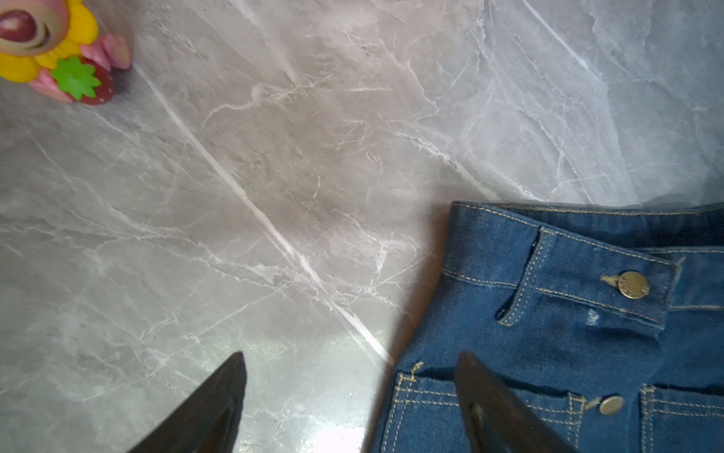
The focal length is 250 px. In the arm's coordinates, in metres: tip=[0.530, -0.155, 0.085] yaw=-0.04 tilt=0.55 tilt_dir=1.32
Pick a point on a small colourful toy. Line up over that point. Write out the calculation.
Small colourful toy: at (59, 51)
Going straight down, the gripper lands at: (337, 315)
Gap right in the picture ≈ -0.135 m
Gap up in the picture ≈ 0.129 m
Picture right, in the arm's axes = (cos(yaw), sin(yaw)) = (cos(-0.04), sin(-0.04)) = (0.999, -0.040)
Picture up, in the arm's axes = (-sin(yaw), cos(yaw)) = (0.040, 0.999)
Move = gap right · picture right + gap up · picture up = -0.135 · (0.999, -0.040) + 0.129 · (0.040, 0.999) = (-0.130, 0.134) m
Goal = tip + move = (0.530, -0.155) + (-0.130, 0.134) = (0.400, -0.021) m
Distance to move = √((-0.130)² + 0.134²) = 0.187 m
Lined up already (within 0.02 m)? 0.187 ≥ 0.02, so no
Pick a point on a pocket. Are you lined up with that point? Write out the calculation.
Pocket: at (431, 395)
Going straight down, the gripper lands at: (337, 315)
Gap right in the picture ≈ 0.058 m
Gap up in the picture ≈ -0.045 m
Picture right, in the arm's axes = (cos(yaw), sin(yaw)) = (cos(-0.04), sin(-0.04)) = (0.999, -0.040)
Picture up, in the arm's axes = (-sin(yaw), cos(yaw)) = (0.040, 0.999)
Move = gap right · picture right + gap up · picture up = 0.058 · (0.999, -0.040) + (-0.045) · (0.040, 0.999) = (0.056, -0.047) m
Goal = tip + move = (0.530, -0.155) + (0.056, -0.047) = (0.586, -0.202) m
Distance to move = √(0.056² + (-0.047)²) = 0.073 m
Lined up (within 0.02 m)? 0.073 ≥ 0.02, so no
